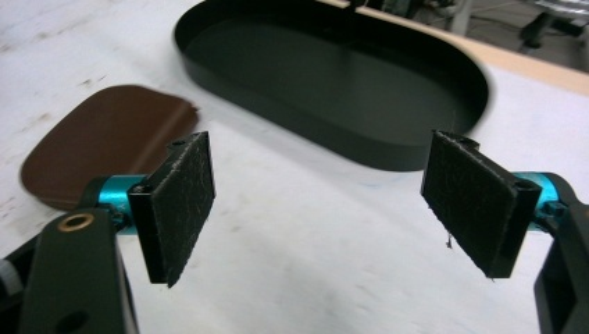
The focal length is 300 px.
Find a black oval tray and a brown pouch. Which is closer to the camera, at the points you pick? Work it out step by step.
Black oval tray: at (360, 82), depth ~ 28.1 cm
Brown pouch: at (109, 139), depth ~ 20.1 cm
Depths: 20.1 < 28.1
Closer to the camera: brown pouch
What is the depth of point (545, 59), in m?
1.379
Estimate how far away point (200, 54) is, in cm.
31.0
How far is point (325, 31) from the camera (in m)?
0.333
